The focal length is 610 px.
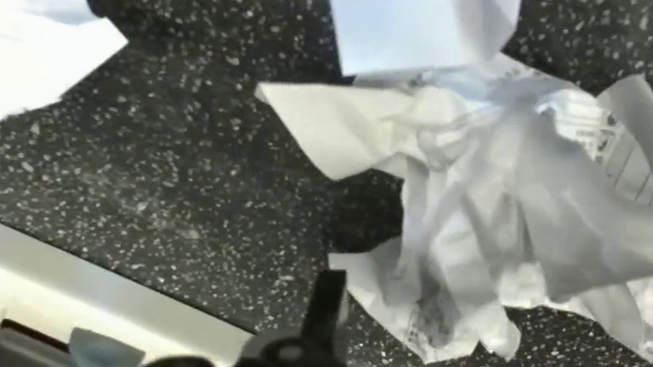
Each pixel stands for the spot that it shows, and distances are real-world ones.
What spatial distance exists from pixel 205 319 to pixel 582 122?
180mm

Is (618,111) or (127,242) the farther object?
(127,242)

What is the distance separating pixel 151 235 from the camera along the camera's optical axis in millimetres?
253

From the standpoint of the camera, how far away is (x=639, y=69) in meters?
0.166

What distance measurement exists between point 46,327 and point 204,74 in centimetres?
13.6

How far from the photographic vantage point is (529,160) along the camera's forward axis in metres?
0.154

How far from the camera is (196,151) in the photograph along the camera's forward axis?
22.3 cm

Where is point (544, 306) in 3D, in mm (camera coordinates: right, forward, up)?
(83, 223, -47)

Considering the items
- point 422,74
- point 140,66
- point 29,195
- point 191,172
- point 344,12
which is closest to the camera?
point 344,12

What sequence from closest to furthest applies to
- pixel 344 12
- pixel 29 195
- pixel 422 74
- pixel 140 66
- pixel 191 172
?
pixel 344 12 < pixel 422 74 < pixel 140 66 < pixel 191 172 < pixel 29 195

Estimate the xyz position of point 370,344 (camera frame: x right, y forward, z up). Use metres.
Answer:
(0.019, 0.258, -0.069)

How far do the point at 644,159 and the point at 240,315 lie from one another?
179mm

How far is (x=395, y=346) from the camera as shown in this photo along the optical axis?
254 mm

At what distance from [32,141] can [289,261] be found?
10.4cm

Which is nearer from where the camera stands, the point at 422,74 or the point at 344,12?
the point at 344,12

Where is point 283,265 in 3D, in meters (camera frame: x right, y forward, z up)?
(-0.017, 0.244, -0.032)

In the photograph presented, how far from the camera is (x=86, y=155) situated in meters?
0.238

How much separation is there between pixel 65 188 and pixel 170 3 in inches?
3.77

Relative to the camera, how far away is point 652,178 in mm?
149

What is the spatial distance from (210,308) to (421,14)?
0.188 metres

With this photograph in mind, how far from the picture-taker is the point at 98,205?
0.823 feet

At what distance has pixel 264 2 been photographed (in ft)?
0.610

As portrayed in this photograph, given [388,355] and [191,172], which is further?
[388,355]
